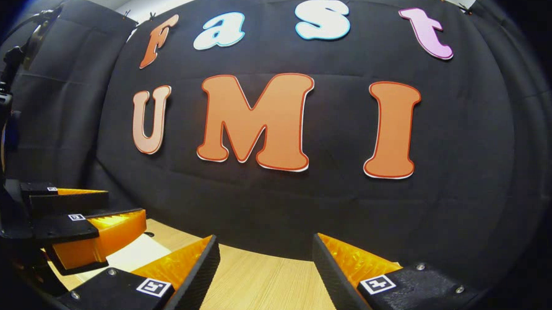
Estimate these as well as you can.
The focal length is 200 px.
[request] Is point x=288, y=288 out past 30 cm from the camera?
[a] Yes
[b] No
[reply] a
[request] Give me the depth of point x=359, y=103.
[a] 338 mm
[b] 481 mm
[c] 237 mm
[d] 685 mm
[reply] b
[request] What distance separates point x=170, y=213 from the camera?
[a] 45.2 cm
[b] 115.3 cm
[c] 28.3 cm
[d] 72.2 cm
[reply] d
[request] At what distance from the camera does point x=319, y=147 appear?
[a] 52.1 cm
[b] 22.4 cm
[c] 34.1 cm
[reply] a
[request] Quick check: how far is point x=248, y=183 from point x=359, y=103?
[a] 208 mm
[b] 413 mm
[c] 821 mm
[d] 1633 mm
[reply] b
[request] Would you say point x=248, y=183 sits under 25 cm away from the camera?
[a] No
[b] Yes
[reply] a
